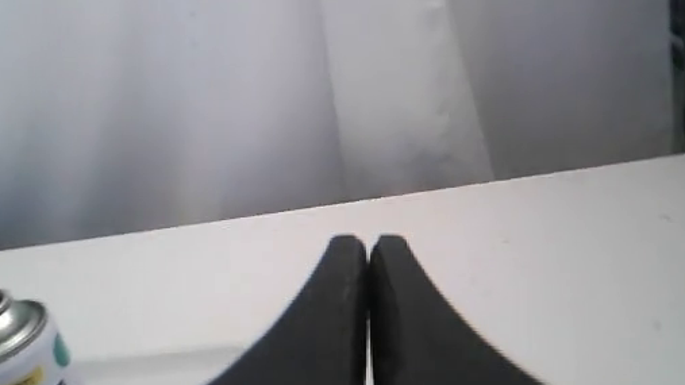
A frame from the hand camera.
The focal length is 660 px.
| L/R offset from the fingertips to the can | Left 7 inches. |
| forward reach from the jaw tips to the can | 7 inches. |
| vertical aim offset for the can, gripper frame | Down 6 inches. |
